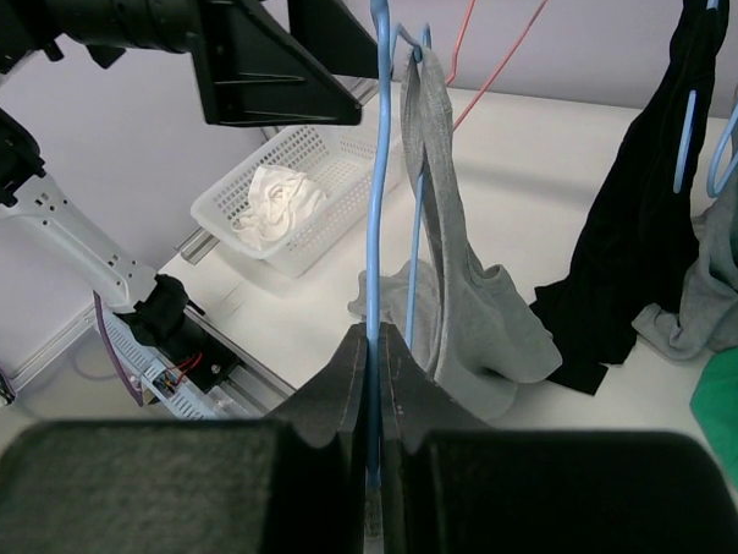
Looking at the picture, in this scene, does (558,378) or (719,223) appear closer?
(719,223)

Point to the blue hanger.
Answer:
(376,160)

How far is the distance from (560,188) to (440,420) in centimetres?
73.8

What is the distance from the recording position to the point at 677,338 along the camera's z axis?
0.50 meters

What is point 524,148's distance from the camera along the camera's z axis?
0.82 metres

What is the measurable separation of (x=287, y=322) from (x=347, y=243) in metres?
0.17

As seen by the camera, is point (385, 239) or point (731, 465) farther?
point (385, 239)

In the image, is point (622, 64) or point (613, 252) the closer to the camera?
point (613, 252)

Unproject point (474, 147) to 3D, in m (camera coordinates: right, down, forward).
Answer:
(0.195, -0.239, 0.874)

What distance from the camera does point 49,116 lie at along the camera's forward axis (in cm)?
77.0

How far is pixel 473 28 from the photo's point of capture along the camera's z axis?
919 millimetres

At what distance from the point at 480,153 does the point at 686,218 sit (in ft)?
1.54

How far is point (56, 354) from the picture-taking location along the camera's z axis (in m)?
0.87

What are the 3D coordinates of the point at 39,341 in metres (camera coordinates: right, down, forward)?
(-0.609, 0.120, 0.883)

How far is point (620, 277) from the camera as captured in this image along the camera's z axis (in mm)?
553

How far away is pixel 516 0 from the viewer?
82.7 cm

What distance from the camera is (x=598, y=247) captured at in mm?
599

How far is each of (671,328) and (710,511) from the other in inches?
22.61
